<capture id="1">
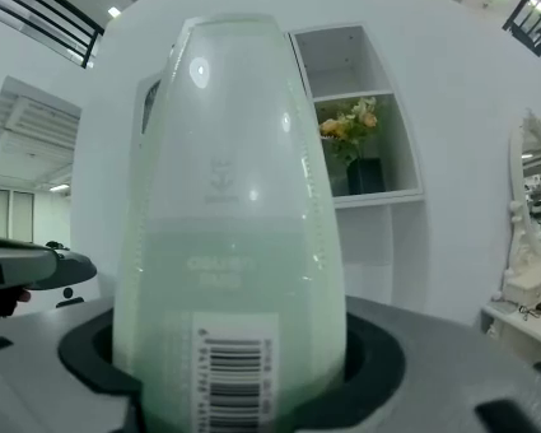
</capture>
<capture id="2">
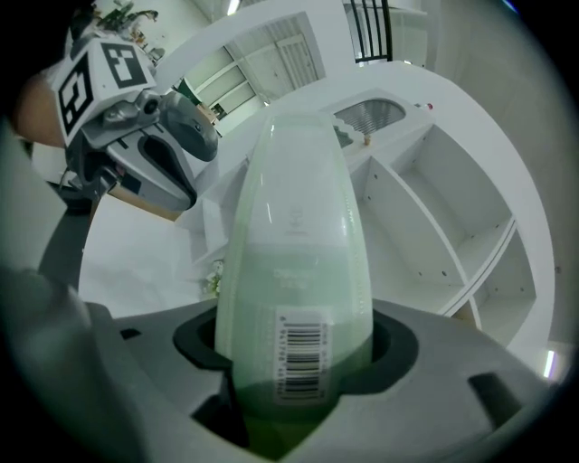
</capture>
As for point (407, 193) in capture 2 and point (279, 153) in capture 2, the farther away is point (407, 193) in capture 2.
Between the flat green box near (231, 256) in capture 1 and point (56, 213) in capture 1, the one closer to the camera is the flat green box near (231, 256) in capture 1.
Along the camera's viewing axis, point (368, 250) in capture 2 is 458mm out.
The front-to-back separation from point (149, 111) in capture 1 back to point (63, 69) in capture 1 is 209mm.
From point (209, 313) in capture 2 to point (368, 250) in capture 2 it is 517mm.
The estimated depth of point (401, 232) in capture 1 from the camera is 658mm.
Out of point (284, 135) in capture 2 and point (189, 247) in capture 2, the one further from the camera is point (189, 247) in capture 2.
